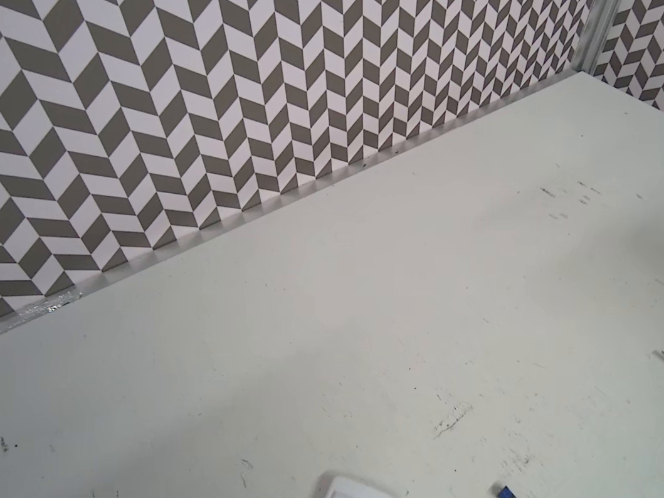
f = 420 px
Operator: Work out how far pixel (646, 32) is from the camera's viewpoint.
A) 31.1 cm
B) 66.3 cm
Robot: B) 66.3 cm
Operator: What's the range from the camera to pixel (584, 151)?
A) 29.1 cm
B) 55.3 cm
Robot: B) 55.3 cm
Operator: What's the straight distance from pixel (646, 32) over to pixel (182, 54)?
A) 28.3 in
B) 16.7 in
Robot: A) 28.3 in
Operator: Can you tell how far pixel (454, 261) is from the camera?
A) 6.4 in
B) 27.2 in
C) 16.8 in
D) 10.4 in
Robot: C) 16.8 in
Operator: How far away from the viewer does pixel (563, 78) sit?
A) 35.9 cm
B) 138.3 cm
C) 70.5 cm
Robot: C) 70.5 cm
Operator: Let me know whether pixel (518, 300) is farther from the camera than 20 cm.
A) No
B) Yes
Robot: B) Yes
